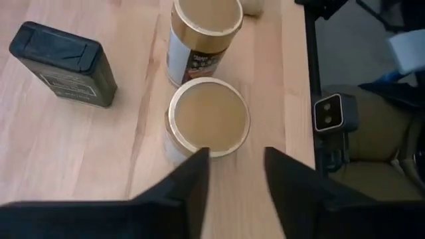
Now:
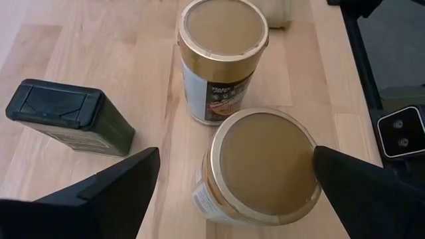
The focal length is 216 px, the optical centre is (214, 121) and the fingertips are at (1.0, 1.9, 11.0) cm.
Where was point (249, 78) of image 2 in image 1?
[223, 53]
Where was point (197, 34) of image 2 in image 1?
[187, 7]
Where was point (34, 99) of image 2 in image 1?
[38, 41]
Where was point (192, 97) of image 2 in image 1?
[173, 62]
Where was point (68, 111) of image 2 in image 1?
[69, 55]
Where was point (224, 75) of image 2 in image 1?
[204, 46]
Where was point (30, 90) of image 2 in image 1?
[33, 32]
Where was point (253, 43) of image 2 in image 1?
[230, 24]
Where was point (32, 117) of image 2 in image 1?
[35, 56]
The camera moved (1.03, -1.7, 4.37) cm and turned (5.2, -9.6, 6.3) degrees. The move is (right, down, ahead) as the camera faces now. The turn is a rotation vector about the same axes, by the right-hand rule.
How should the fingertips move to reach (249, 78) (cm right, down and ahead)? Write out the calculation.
In image 1: (223, 53)
Lens distortion: small
Without the rotation = (223, 53) rotated by (-5.2, 9.6, -6.3) degrees = (253, 70)
Shift in y = 70 - 78 = -8 px, too small to triangulate
Depth by eye: about 16.0 cm
Right of the camera = (x - centre x) * depth / focal length = (249 - 214) * 16.0 / 216 = 2.6 cm
Down from the camera = (y - centre y) * depth / focal length = (78 - 121) * 16.0 / 216 = -3.2 cm
From the fingertips = (right, down, depth) - fingertips = (2.6, -3.2, 16.0) - (1.0, 1.9, 11.0) = (1.6, -5.1, 5.0) cm
Between the fingers? no
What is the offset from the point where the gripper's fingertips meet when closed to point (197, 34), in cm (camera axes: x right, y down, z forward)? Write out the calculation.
In image 1: (187, 7)
Lens distortion: small
Without the rotation = (187, 7) rotated by (-5.2, 9.6, -6.3) degrees = (213, 34)
Shift in x = 213 - 197 = 16 px
Pixels from centre = 213 - 214 = -1 px
Depth = (focal length * move right - pixels from centre * move ahead) / shift = (216 * 1.03 - (-1) * 4.37) / 16 = (222.48 - (-4.37)) / 16 = 226.85 / 16 = 14.2 cm
Right of the camera = (x - centre x) * depth / focal length = (197 - 214) * 14.2 / 216 = -1.1 cm
Down from the camera = (y - centre y) * depth / focal length = (34 - 121) * 14.2 / 216 = -5.7 cm
From the fingertips = (right, down, depth) - fingertips = (-1.1, -5.7, 14.2) - (1.0, 1.9, 11.0) = (-2.1, -7.6, 3.2) cm
Between the fingers? no
